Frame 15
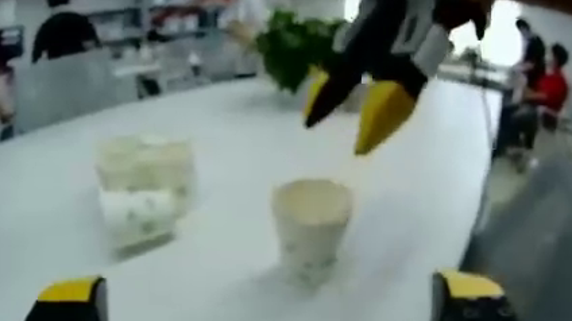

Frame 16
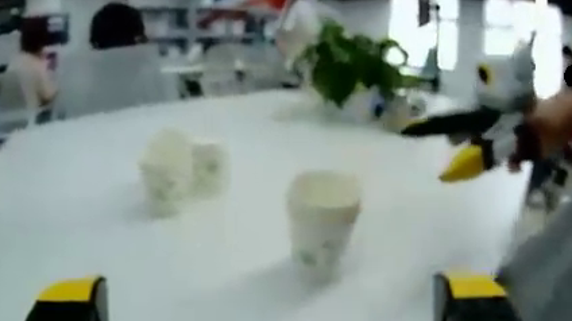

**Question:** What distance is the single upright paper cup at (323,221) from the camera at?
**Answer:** 9.3 inches

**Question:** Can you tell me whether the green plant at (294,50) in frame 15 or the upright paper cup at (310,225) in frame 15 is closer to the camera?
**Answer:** the upright paper cup

